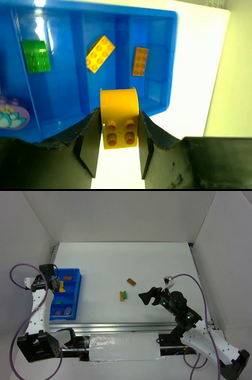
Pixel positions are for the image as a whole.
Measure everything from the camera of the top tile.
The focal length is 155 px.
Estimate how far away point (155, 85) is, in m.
0.355
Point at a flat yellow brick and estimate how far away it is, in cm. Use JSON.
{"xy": [100, 54], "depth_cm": 28.2}
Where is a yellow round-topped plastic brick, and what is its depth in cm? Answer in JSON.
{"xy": [119, 103], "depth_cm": 12.6}
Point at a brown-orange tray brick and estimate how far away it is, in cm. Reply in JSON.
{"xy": [140, 61], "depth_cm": 35.0}
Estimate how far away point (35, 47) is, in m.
0.228
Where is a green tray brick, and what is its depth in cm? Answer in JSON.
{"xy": [36, 56], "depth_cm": 23.0}
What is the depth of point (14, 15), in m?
0.216
